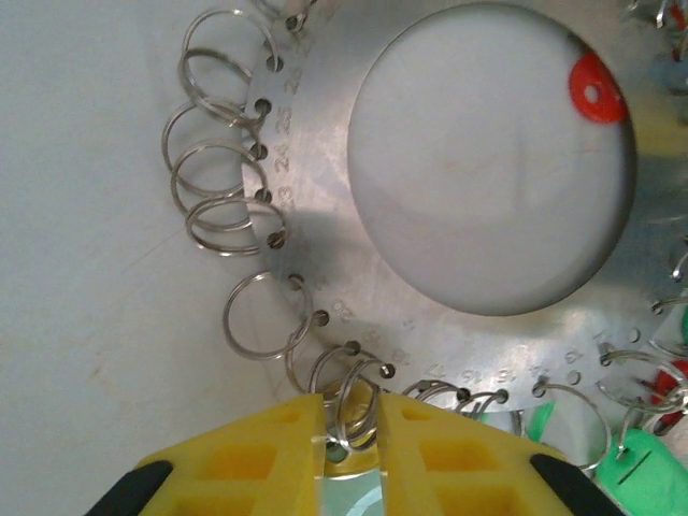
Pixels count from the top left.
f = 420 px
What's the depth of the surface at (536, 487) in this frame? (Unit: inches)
2.2 inches.
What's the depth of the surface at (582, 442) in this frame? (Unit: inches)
5.1 inches.
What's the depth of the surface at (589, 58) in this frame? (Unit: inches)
5.0 inches.
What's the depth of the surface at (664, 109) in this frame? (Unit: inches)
5.0 inches.
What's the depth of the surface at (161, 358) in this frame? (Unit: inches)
4.2 inches.
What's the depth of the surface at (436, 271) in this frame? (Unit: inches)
4.7 inches.
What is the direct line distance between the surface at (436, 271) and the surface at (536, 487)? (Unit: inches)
2.7 inches.
